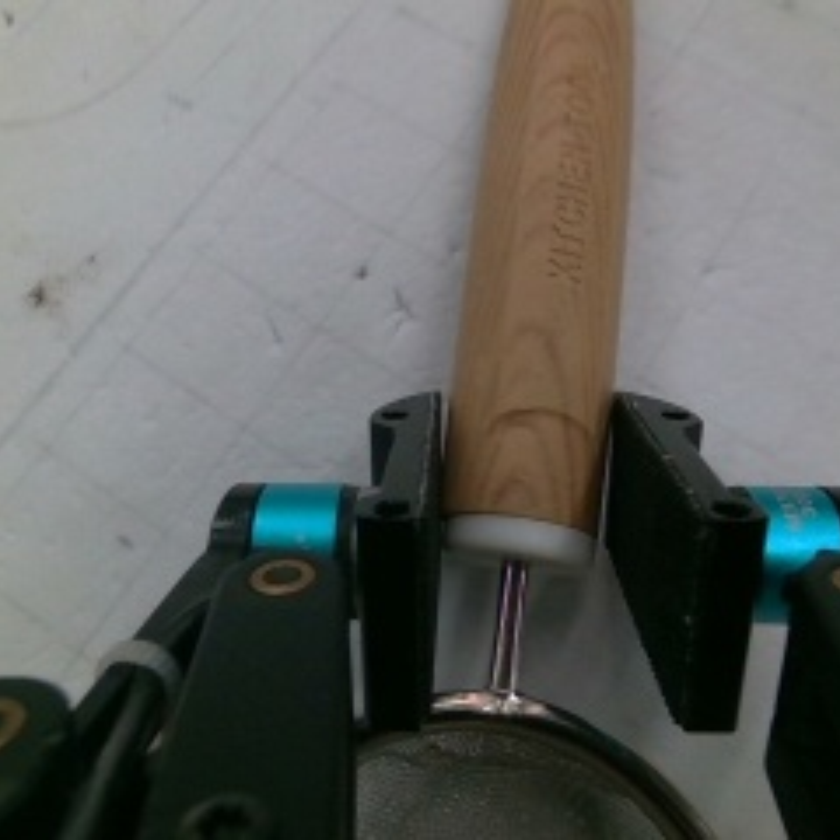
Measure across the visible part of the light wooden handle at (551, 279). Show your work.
True span ≈ 1.9 cm
Endpoints: (467, 270), (620, 288)
Apparent span = sqrt((620 - 467)^2 + (288 - 270)^2) = 154 px
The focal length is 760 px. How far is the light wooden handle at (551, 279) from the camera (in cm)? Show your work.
Depth = focal length * true span / apparent span = 760 * 1.9 / 154 = 9.4 cm
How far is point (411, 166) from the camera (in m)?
0.130
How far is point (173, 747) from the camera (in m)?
0.048
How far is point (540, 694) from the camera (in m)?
0.106
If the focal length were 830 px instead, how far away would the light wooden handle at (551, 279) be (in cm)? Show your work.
Depth = focal length * true span / apparent span = 830 * 1.9 / 154 = 10.2 cm
